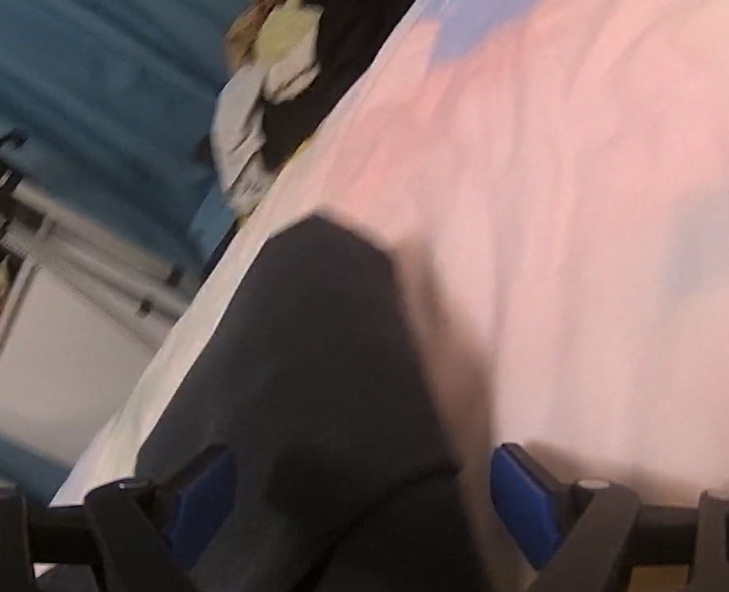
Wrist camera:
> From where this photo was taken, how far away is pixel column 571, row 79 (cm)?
Roughly 22.6 centimetres
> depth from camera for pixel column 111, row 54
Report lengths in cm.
Roughly 123.2 centimetres
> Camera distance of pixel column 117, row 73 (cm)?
Roughly 125.7 centimetres
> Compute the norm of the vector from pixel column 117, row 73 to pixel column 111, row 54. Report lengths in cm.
Roughly 5.1 centimetres
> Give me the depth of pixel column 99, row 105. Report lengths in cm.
Roughly 127.2 centimetres
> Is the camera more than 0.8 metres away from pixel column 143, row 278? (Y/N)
Y
